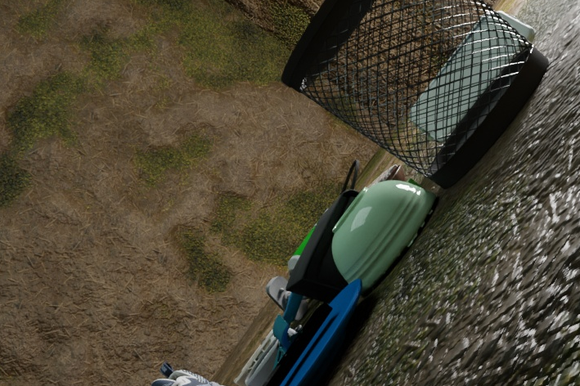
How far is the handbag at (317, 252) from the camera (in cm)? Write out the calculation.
Opposite edges: (358, 162), (288, 290)
True size ≈ 20.5 cm
Apparent size = sqrt((358 - 288)^2 + (290 - 162)^2) = 146 px
Focal length ≈ 750 px
Depth = focal length * true size / apparent size = 750 * 20.5 / 146 = 105.3 cm
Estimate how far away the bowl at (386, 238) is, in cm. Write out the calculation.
Opposite edges: (421, 186), (346, 282)
True size ≈ 14.5 cm
Apparent size = sqrt((421 - 346)^2 + (282 - 186)^2) = 122 px
Depth = focal length * true size / apparent size = 750 * 14.5 / 122 = 89.1 cm
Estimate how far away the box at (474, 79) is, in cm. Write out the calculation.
Opposite edges: (517, 18), (421, 131)
True size ≈ 22.2 cm
Apparent size = sqrt((517 - 421)^2 + (131 - 18)^2) = 148 px
Depth = focal length * true size / apparent size = 750 * 22.2 / 148 = 112.5 cm
